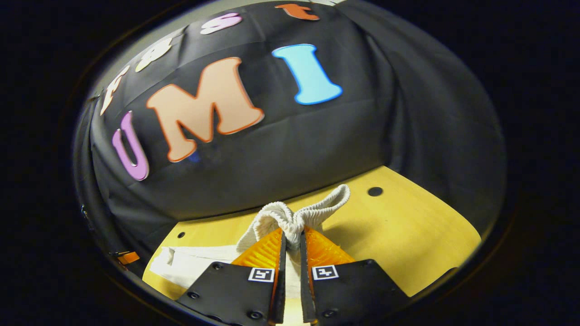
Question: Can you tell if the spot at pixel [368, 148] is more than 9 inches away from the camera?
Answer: yes

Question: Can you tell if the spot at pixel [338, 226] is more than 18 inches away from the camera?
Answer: no

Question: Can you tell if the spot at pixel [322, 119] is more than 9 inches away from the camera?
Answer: yes

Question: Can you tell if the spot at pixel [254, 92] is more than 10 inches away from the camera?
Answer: yes

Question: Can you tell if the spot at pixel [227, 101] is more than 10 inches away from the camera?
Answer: yes

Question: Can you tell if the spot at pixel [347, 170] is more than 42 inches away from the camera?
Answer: no

